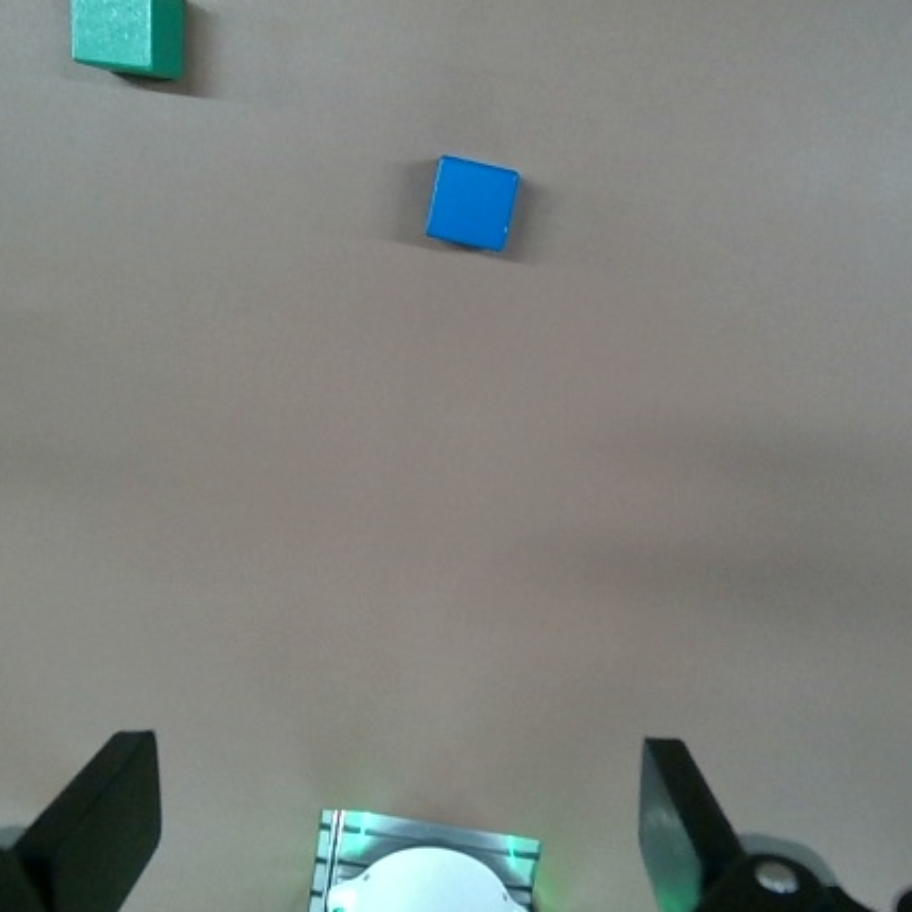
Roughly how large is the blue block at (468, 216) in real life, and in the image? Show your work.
Real size ≈ 4.9 cm
Endpoints: (463, 245), (479, 164)
Apparent size = √((479 − 463)² + (245 − 164)²) = 83 px
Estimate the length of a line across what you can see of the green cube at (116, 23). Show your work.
Real size ≈ 6.4 cm
Endpoints: (73, 17), (184, 33)
Apparent size = √((184 − 73)² + (33 − 17)²) = 112 px
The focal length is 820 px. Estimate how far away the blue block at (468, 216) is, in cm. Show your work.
Depth = focal length × real size ÷ apparent size = 820 × 4.9 ÷ 83 = 48.4 cm
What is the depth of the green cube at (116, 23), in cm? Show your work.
Depth = focal length × real size ÷ apparent size = 820 × 6.4 ÷ 112 = 46.9 cm
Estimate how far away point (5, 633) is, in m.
0.664
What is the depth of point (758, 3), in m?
0.512
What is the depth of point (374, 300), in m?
0.575
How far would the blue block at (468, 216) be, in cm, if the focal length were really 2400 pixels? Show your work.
Depth = focal length × real size ÷ apparent size = 2400 × 4.9 ÷ 83 = 141.7 cm
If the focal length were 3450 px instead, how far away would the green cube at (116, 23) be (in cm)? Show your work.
Depth = focal length × real size ÷ apparent size = 3450 × 6.4 ÷ 112 = 197.1 cm
